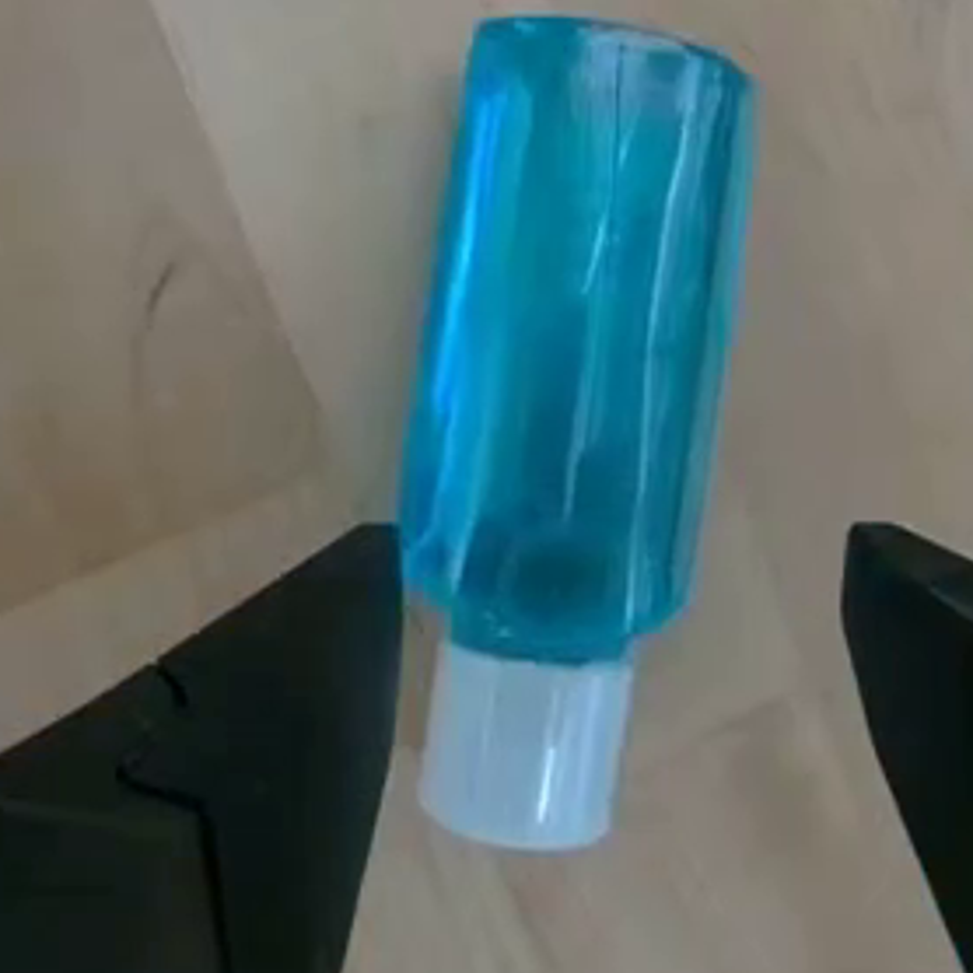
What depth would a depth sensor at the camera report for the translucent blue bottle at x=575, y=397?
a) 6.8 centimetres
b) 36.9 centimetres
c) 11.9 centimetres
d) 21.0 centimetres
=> c
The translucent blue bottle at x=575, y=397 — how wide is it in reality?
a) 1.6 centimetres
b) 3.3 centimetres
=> b
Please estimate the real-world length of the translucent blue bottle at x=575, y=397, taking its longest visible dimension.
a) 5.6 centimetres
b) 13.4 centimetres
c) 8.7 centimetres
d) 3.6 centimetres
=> c
